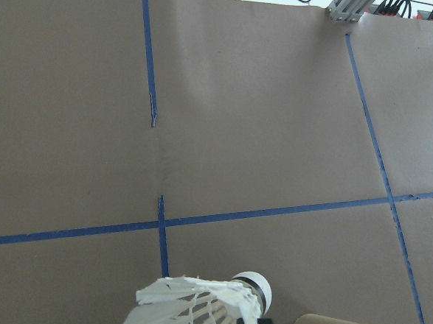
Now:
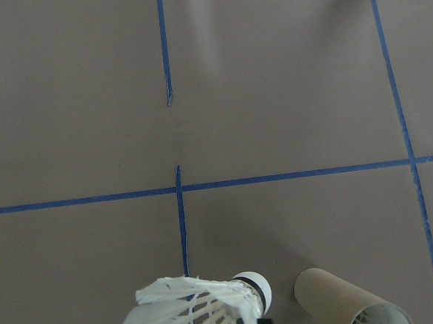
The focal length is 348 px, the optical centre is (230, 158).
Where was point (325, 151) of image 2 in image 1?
[314, 186]
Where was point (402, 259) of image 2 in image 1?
[389, 299]
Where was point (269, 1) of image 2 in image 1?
[257, 34]
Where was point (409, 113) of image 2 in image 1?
[385, 154]
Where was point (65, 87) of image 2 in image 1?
[22, 94]
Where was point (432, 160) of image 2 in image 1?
[407, 199]
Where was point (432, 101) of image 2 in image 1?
[403, 145]
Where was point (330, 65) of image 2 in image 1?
[315, 102]
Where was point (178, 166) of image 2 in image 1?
[161, 197]
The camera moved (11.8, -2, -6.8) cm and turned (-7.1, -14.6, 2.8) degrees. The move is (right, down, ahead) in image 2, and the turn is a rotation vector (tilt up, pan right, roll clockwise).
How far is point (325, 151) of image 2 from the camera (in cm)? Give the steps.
Same point in image 1: (314, 186)
Lens distortion: small
Without the rotation = (314, 186) rotated by (7.1, 14.6, -2.8) degrees = (417, 136)
Disparity in x = 417 − 325 = 92 px
Pixels from centre = 417 − 230 = 187 px
Depth = (focal length × move right − pixels from centre × move ahead) / disparity = (348 × 11.8 − 187 × (-6.8)) / 92 = (4106.4 − (-1271.6)) / 92 = 5378 / 92 = 58.5 cm
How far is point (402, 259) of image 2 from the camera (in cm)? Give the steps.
Same point in image 1: (389, 299)
Lens distortion: small
Without the rotation = (389, 299) rotated by (7.1, 14.6, -2.8) degrees = (510, 259)
Disparity in x = 510 − 402 = 108 px
Pixels from centre = 510 − 230 = 280 px
Depth = (focal length × move right − pixels from centre × move ahead) / disparity = (348 × 11.8 − 280 × (-6.8)) / 108 = (4106.4 − (-1904)) / 108 = 6010.4 / 108 = 55.7 cm
